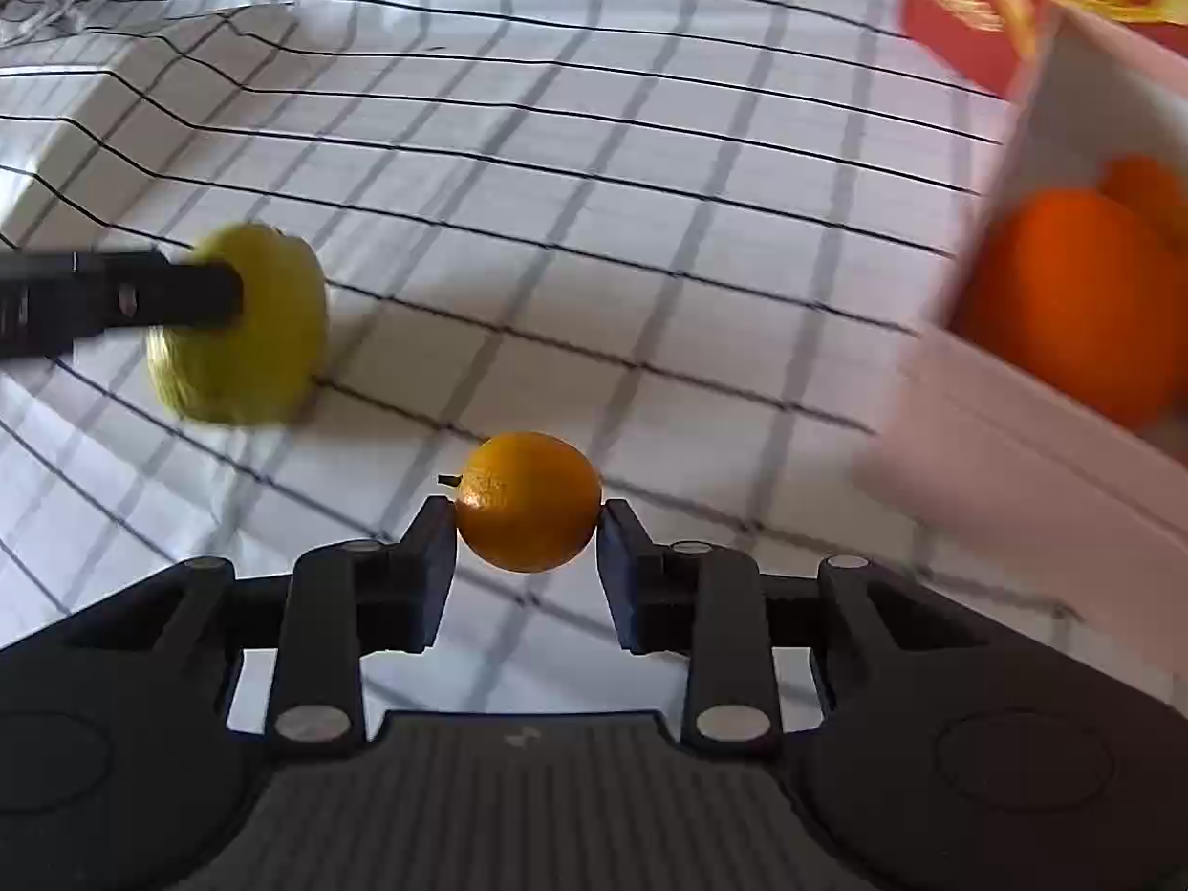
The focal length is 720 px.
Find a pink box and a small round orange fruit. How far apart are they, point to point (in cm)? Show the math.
Pink box: at (1090, 514), depth: about 11.3 cm
Small round orange fruit: at (528, 493), depth: about 11.8 cm
Gap across the image: about 12.0 cm
Depth gap = 11.8 - 11.3 = 0.5 cm
Distance = sqrt(gap across the image^2 + depth gap^2) = sqrt(12.0^2 + 0.5^2) = 12.0 cm
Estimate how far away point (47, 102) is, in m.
0.363
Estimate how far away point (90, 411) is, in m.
0.246
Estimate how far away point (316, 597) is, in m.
0.080
